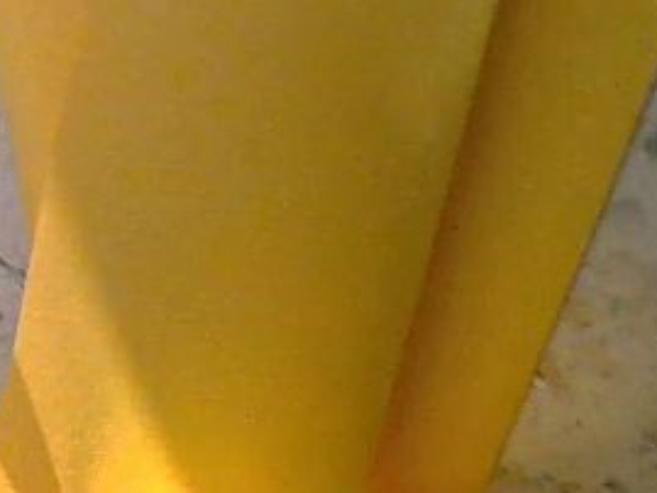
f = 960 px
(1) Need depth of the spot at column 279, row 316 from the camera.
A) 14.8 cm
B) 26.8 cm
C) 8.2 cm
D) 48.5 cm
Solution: C
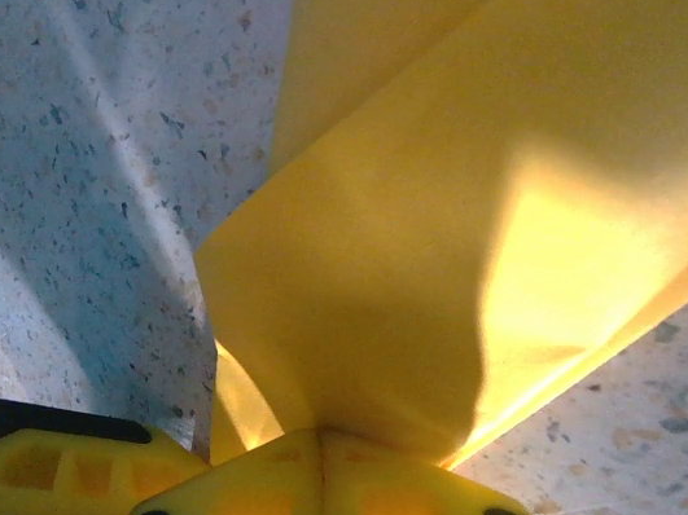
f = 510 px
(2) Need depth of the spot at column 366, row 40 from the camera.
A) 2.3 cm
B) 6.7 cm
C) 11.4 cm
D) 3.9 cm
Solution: B
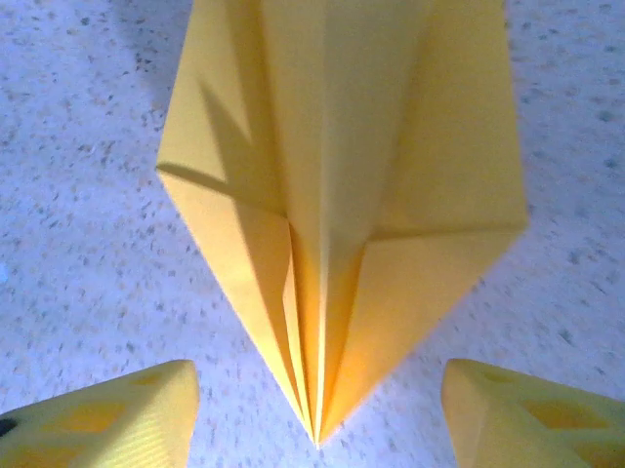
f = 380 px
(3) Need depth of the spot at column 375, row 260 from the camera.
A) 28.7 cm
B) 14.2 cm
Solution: B
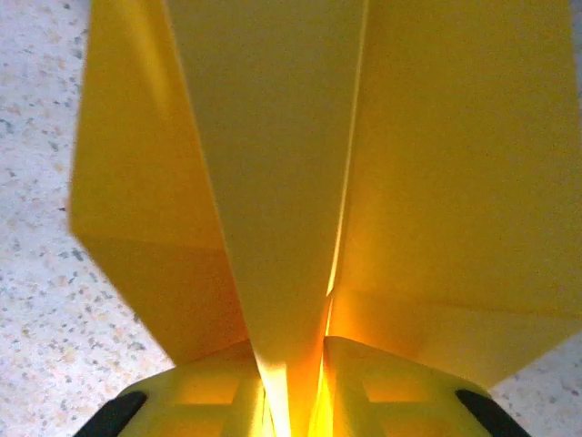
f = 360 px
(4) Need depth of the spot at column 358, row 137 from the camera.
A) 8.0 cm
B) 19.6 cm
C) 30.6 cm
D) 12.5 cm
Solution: A
